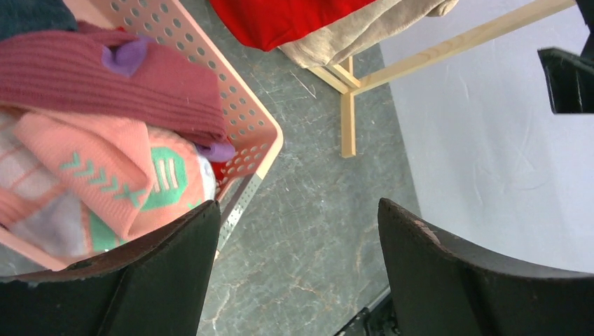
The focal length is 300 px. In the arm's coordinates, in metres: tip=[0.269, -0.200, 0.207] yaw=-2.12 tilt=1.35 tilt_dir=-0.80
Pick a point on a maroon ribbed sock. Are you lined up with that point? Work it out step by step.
Maroon ribbed sock: at (106, 84)
Going straight down, the gripper lands at: (141, 241)
Error right in the image ≈ -0.070 m
Error up in the image ≈ 0.095 m
Image right, in the arm's axes = (cos(yaw), sin(yaw)) = (cos(-2.12), sin(-2.12)) = (-0.522, -0.853)
Image up, in the arm's axes = (-sin(yaw), cos(yaw)) = (0.853, -0.522)
Move = error right × image right + error up × image up = -0.070 × (-0.522, -0.853) + 0.095 × (0.853, -0.522) = (0.118, 0.010) m
Target = tip + move = (0.269, -0.200) + (0.118, 0.010) = (0.387, -0.190) m
Distance to move = √(0.118² + 0.010²) = 0.118 m
Lined up (within 0.02 m)? 0.118 ≥ 0.02, so no
